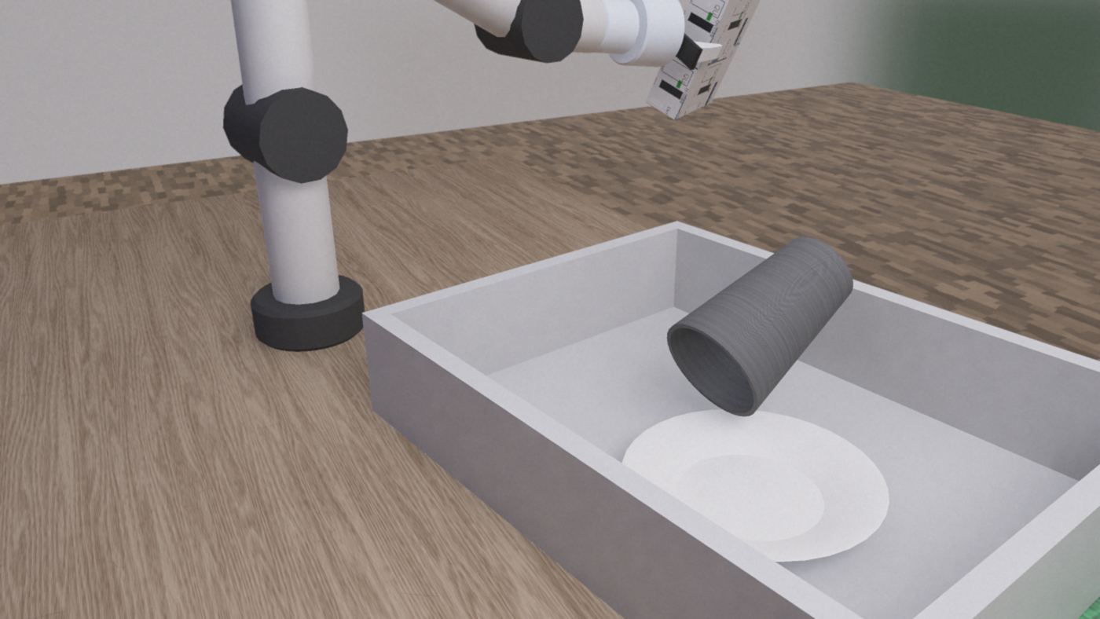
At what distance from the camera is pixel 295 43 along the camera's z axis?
25.04 inches

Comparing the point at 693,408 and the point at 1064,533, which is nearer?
the point at 1064,533

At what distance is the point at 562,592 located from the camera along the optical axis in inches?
17.83

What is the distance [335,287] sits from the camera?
2.374 ft

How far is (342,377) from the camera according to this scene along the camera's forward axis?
2.192ft

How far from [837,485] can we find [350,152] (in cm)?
435.9

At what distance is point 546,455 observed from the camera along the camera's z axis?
17.84 inches

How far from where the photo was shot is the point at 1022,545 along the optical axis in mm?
368

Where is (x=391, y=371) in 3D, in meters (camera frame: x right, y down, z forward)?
(-0.104, 0.041, 0.580)

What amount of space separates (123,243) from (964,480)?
0.842 meters

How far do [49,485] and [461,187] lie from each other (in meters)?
0.674

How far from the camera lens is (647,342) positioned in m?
0.710

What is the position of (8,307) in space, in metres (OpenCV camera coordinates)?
(-0.488, -0.002, 0.797)

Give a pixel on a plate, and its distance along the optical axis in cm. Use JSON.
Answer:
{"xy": [766, 480], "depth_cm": 52.8}

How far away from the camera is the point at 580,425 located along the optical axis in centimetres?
59.5

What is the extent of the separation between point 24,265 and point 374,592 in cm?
65.0

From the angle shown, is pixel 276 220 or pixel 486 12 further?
pixel 486 12

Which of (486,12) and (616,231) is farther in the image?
(616,231)
